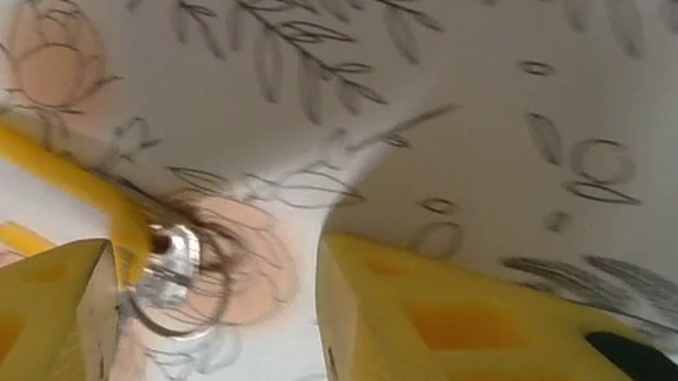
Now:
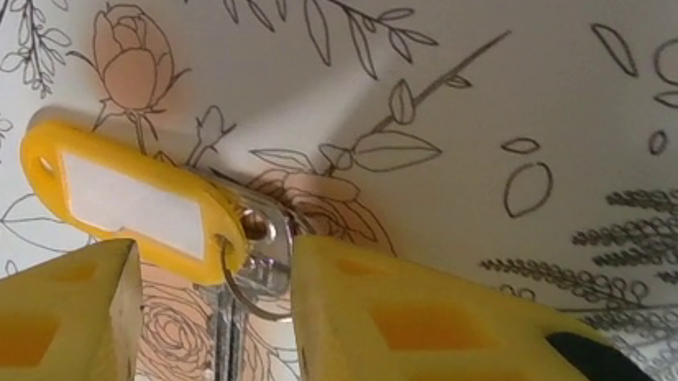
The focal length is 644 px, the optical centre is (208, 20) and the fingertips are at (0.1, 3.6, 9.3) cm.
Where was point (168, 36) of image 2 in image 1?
[102, 40]
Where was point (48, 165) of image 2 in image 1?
out of view
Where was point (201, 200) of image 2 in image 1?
[110, 208]
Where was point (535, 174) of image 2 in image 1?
[445, 232]
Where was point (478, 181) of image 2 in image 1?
[391, 229]
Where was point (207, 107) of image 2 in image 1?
[132, 118]
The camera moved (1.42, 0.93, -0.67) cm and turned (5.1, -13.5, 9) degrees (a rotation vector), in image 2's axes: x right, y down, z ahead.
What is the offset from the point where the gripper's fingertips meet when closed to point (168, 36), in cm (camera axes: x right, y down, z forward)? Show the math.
Match in image 1: (102, 40)
Lens distortion: small
Corrected for the turn = (102, 40) rotated by (-5.1, 13.5, -9) degrees = (263, 102)
Parallax in x = 263 - 168 = 95 px
Pixels from centre = 263 - 208 = 55 px
Depth = (focal length * move right - pixels from centre * move ahead) / parallax = (644 * 1.42 - 55 * (-0.67)) / 95 = (914.48 - (-36.85)) / 95 = 951.33 / 95 = 10.0 cm
Right of the camera = (x - centre x) * depth / focal length = (168 - 208) * 10.0 / 644 = -0.6 cm
Down from the camera = (y - centre y) * depth / focal length = (36 - 20) * 10.0 / 644 = 0.2 cm
Offset = (right, down, depth) - fingertips = (-0.6, 0.2, 10.0) - (0.1, 3.6, 9.3) = (-0.7, -3.4, 0.7) cm
Is that point where the fingertips would close? no
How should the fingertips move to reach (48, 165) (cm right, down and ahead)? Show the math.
Match in image 1: out of view, so can't triangulate
Depth by eye: about 12.2 cm
Right of the camera = (x - centre x) * depth / focal length = (48 - 208) * 12.2 / 644 = -3.0 cm
Down from the camera = (y - centre y) * depth / focal length = (165 - 20) * 12.2 / 644 = 2.7 cm
Offset = (right, down, depth) - fingertips = (-3.0, 2.7, 12.2) - (0.1, 3.6, 9.3) = (-3.1, -0.9, 2.9) cm
Is that point where the fingertips would close? no
